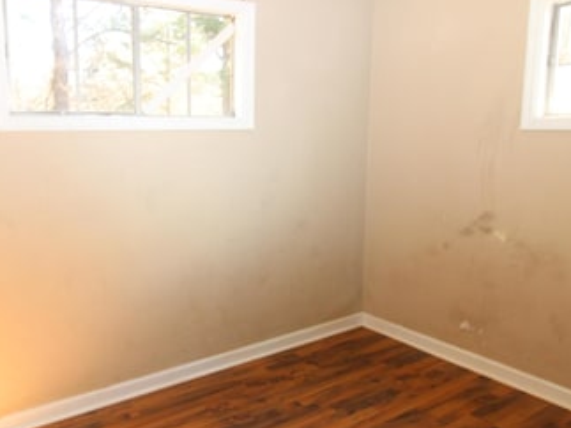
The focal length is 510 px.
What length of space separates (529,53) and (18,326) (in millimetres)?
2847

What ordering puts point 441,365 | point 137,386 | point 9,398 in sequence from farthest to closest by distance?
point 441,365
point 137,386
point 9,398

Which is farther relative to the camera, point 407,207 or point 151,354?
point 407,207

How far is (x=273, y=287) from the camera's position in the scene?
321 cm

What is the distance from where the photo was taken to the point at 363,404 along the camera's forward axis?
2701 millimetres

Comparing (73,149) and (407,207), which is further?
(407,207)

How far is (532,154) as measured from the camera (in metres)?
2.84

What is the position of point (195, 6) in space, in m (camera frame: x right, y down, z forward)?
(-0.48, -1.08, 2.63)

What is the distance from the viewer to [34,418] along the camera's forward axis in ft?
7.52

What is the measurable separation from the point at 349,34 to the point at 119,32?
155cm

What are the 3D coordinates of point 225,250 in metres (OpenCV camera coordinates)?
(-0.36, 0.21, 2.93)

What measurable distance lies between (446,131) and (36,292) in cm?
244

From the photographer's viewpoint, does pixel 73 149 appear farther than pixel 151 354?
No

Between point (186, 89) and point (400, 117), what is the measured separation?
1.43 meters

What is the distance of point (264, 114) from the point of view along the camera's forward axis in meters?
2.99

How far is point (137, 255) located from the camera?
257 centimetres

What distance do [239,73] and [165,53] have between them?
1.47ft

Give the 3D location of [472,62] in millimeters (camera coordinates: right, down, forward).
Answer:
(1019, -840, 3020)

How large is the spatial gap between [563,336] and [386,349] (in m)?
0.99

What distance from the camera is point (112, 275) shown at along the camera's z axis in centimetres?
249

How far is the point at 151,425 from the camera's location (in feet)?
7.82

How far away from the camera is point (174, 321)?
277 cm

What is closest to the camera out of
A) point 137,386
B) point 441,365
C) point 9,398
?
point 9,398
